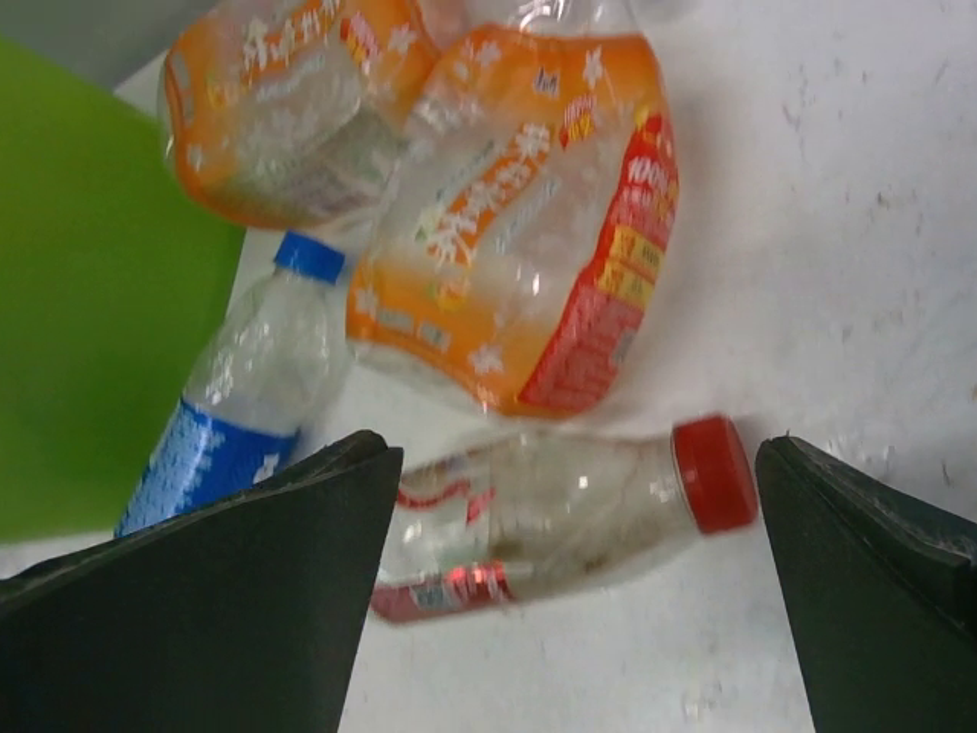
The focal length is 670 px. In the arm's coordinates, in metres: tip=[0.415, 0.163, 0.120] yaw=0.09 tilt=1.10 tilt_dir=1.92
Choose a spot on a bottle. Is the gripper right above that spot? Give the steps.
Bottle: at (263, 377)
Spot straight below the gripper: (683, 456)
Offset right in the image ≈ -0.209 m
Offset up in the image ≈ 0.040 m
Image right, in the arm's axes = (cos(yaw), sin(yaw)) = (cos(0.09), sin(0.09)) = (0.996, 0.090)
Image up, in the arm's axes = (-sin(yaw), cos(yaw)) = (-0.090, 0.996)
Move = offset right · image right + offset up · image up = -0.209 · (0.996, 0.090) + 0.040 · (-0.090, 0.996) = (-0.212, 0.021) m
New position = tip + move = (0.415, 0.163) + (-0.212, 0.021) = (0.203, 0.184) m
Length of the move = √((-0.212)² + 0.021²) = 0.213 m
Lined up (within 0.02 m)? 0.213 ≥ 0.02, so no
